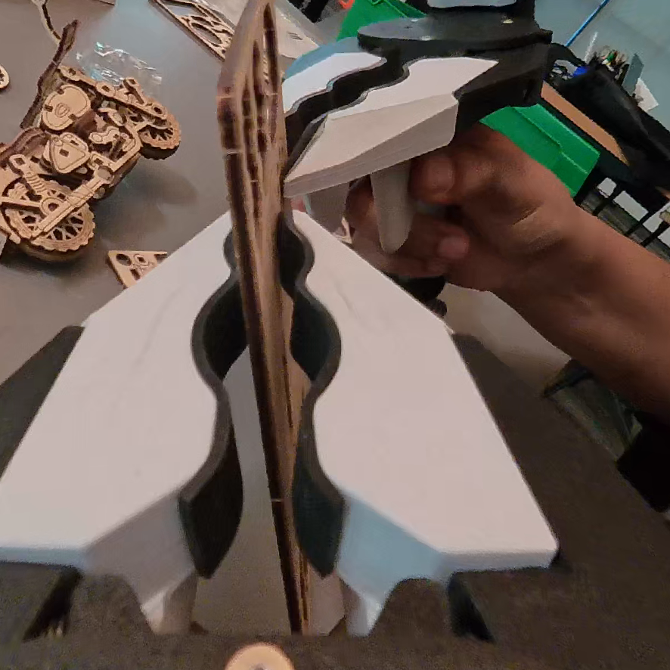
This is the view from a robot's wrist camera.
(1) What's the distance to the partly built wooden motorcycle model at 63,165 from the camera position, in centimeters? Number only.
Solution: 21.6
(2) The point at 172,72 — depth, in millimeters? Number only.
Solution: 414
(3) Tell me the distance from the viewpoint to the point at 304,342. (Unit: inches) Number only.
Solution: 4.2
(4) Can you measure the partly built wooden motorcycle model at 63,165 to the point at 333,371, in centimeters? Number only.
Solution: 17.9
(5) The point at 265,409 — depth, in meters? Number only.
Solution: 0.120
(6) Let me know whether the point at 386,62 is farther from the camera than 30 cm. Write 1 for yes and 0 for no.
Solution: 0
